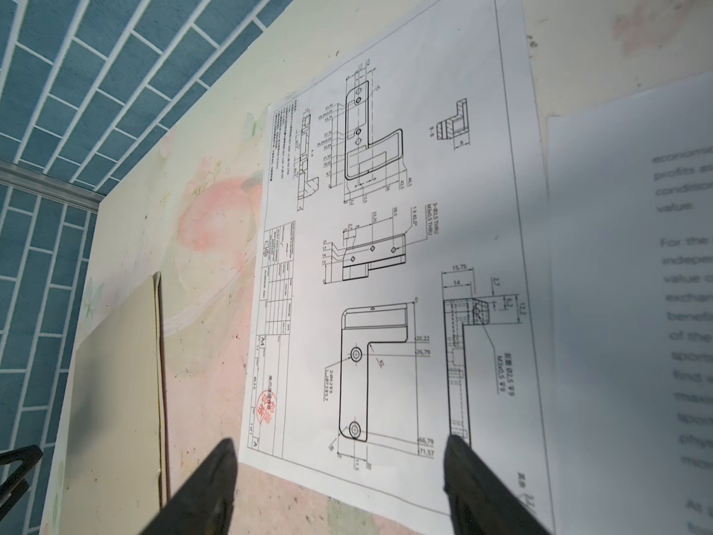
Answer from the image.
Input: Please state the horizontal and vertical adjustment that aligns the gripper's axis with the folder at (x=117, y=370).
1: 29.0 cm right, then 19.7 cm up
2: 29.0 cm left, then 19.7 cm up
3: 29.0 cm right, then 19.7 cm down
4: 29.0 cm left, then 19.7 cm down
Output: 4
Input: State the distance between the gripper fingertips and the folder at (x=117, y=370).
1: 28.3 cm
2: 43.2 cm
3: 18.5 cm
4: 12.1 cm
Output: 2
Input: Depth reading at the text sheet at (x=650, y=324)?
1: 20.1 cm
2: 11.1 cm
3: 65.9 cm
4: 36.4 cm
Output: 2
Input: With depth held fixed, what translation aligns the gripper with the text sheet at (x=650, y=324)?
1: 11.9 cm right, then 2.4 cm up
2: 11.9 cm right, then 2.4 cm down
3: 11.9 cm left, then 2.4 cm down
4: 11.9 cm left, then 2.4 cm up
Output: 1
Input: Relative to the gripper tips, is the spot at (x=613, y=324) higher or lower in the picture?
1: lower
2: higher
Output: 2
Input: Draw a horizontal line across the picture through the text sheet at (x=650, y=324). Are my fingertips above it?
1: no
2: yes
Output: 1
